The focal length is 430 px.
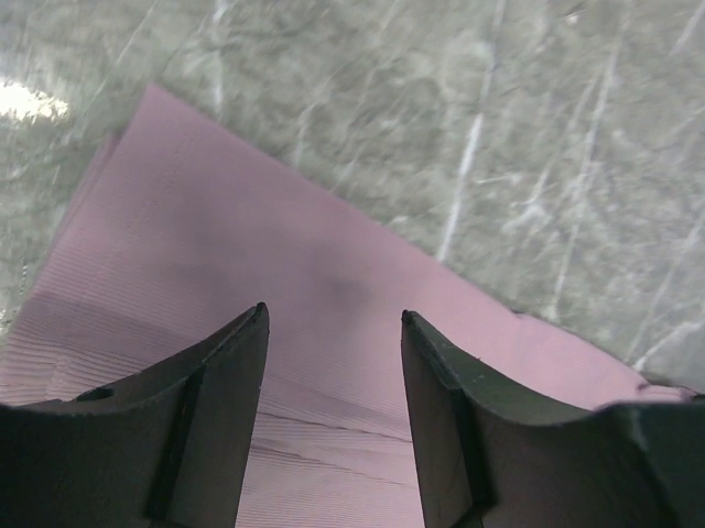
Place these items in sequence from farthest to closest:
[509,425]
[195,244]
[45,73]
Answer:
[195,244]
[45,73]
[509,425]

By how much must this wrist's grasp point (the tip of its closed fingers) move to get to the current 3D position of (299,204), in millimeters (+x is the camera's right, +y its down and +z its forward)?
(-16, -44, 30)

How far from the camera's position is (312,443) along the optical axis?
213mm

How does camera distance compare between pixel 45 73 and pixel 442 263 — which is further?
pixel 442 263

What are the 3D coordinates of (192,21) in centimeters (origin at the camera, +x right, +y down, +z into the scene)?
(-5.4, -8.3, 14.5)

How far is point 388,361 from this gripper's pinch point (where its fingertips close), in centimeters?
8.6

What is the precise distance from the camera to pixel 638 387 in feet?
1.238

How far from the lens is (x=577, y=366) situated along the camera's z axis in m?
0.320

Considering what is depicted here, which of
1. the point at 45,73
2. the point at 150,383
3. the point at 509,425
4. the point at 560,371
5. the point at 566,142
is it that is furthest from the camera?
the point at 560,371

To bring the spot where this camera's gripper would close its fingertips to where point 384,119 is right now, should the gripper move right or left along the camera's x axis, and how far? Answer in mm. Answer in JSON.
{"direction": "right", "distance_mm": 21}

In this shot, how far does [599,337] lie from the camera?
327 mm

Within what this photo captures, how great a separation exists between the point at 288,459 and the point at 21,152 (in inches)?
6.52

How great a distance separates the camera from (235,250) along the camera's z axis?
171 mm

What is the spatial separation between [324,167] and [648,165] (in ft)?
0.843

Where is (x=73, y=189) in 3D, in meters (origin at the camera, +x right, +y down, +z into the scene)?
(-0.091, -0.025, 0.139)

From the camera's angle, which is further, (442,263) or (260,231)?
(442,263)

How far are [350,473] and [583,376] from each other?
20.5cm

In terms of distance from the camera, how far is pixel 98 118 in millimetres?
138

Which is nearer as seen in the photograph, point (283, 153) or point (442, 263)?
point (283, 153)

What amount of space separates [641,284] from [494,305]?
0.168 metres

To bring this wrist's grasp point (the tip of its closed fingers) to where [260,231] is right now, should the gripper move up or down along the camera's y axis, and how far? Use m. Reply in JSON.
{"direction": "up", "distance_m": 0.032}

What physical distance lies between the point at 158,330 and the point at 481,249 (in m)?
0.169

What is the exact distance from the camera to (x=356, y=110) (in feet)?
0.600

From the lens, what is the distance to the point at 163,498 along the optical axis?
0.232 ft

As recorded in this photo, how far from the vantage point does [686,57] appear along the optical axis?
296 mm

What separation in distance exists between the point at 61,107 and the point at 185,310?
0.079 meters

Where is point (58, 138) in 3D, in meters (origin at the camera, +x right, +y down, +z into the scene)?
(-0.092, -0.041, 0.134)
